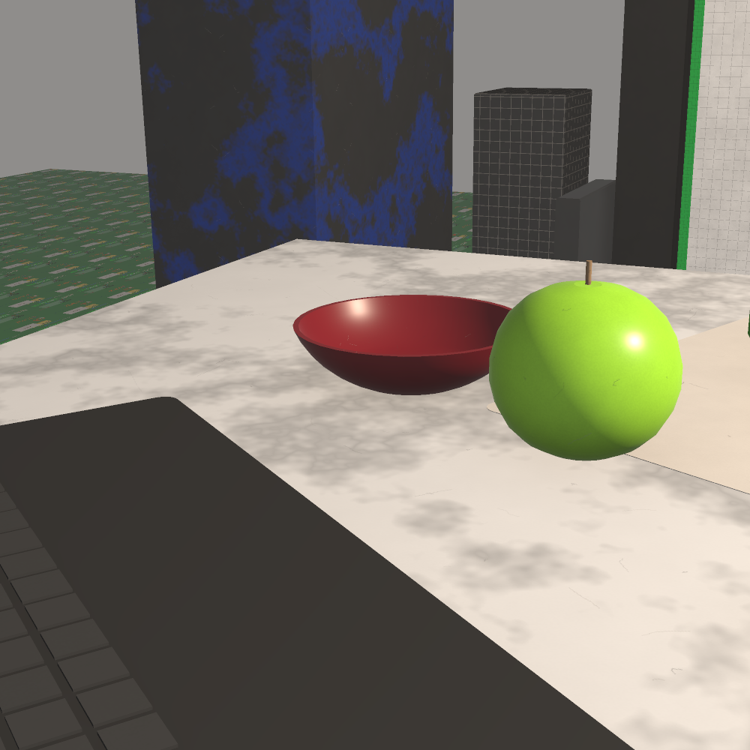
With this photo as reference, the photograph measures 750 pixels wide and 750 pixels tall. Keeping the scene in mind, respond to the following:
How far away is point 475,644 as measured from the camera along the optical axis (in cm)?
33.2

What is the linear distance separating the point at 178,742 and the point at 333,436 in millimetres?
253

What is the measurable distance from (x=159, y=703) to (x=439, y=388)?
0.293 meters

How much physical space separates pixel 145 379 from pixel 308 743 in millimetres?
360

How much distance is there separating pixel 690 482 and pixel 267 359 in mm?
268

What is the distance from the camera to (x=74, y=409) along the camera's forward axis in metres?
0.573

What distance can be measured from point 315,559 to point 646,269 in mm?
549

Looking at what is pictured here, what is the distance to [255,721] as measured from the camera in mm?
297

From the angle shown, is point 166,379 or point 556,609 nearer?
point 556,609

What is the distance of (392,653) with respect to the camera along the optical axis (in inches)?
12.90

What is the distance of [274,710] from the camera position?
30.2 centimetres

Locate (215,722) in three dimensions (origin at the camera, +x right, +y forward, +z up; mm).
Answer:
(-42, 297, -91)

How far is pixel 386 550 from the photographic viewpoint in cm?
41.7

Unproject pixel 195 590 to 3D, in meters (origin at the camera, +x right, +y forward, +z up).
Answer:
(-0.058, 0.365, -0.069)

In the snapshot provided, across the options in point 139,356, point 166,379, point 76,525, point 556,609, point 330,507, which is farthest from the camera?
point 139,356

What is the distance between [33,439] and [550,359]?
0.227 meters

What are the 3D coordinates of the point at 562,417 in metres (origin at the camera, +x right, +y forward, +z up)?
(0.077, 0.464, -0.017)

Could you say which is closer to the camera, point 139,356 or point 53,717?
point 53,717

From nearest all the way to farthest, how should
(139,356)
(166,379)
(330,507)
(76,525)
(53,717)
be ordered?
(53,717)
(76,525)
(330,507)
(166,379)
(139,356)

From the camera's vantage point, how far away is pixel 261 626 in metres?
0.343

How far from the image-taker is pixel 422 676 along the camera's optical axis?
316 millimetres

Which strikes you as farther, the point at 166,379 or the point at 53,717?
the point at 166,379

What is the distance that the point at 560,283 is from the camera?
493 millimetres
